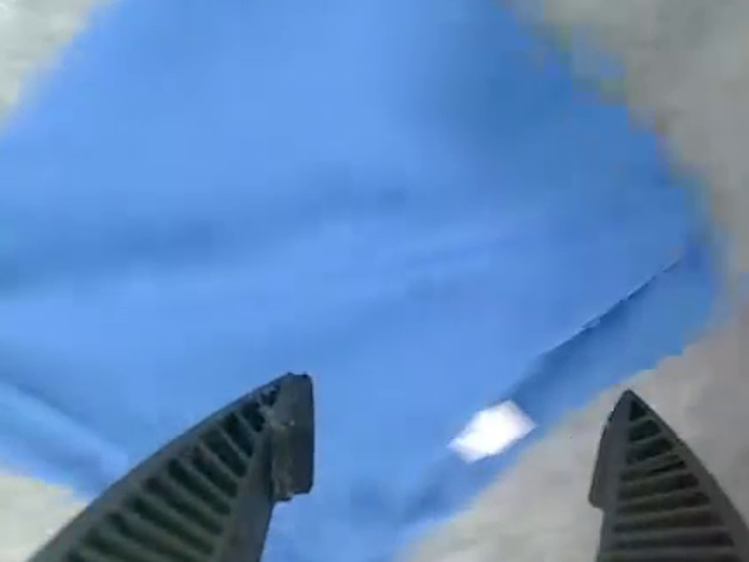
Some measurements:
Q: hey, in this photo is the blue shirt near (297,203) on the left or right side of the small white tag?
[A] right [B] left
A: B
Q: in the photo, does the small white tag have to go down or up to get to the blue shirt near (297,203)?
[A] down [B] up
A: B
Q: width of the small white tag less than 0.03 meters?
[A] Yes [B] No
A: A
